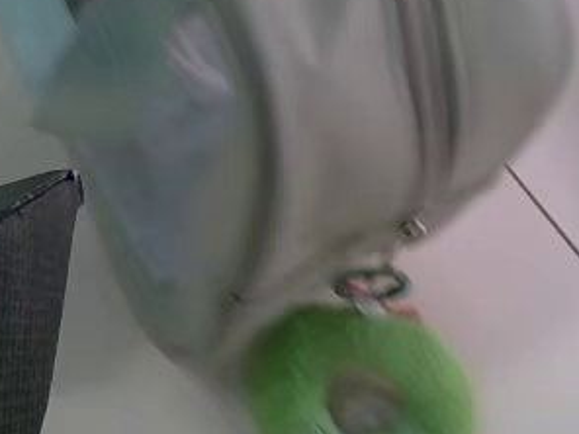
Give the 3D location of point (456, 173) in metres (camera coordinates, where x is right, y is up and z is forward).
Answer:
(0.036, 0.010, 0.169)

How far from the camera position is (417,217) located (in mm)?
175

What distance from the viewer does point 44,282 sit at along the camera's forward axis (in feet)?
0.282

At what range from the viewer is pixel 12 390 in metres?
0.077

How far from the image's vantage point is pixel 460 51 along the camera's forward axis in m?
0.152

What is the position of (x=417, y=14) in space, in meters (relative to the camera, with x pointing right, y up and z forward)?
(0.025, 0.040, 0.149)

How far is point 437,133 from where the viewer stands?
159mm

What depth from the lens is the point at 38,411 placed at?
0.281 ft

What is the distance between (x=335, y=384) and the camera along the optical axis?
219 mm

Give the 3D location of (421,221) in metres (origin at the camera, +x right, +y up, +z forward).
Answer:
(0.030, -0.001, 0.178)

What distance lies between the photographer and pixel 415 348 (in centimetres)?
22.4

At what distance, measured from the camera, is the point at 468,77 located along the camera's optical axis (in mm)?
156
